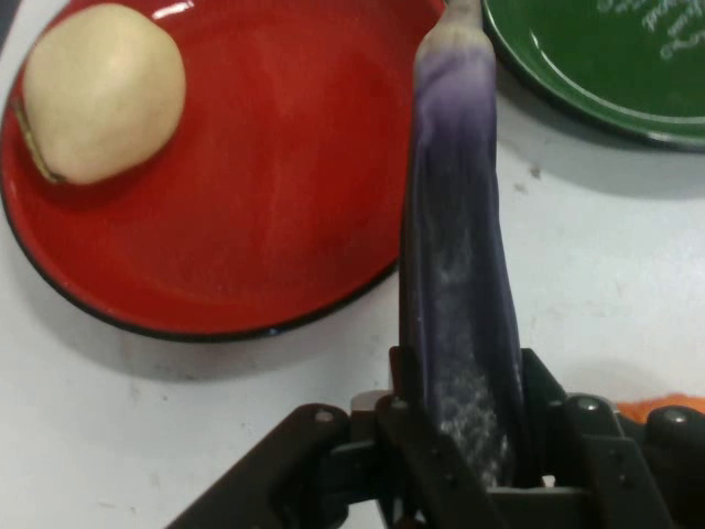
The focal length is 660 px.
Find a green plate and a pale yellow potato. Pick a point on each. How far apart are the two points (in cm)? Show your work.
Green plate: at (617, 66), depth ≈ 35.2 cm
Pale yellow potato: at (102, 90), depth ≈ 31.1 cm
Gap in the image plane ≈ 25.5 cm
Depth gap = 35.2 - 31.1 = 4.1 cm
Distance = √(gap in the image plane² + depth gap²) = √(25.5² + 4.1²) = 25.8 cm
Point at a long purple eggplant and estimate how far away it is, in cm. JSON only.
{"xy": [457, 254], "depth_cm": 17.2}
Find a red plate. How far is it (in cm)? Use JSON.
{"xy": [277, 187], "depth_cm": 35.1}
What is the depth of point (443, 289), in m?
0.169
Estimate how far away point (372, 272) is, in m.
0.294
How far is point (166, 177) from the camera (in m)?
0.360
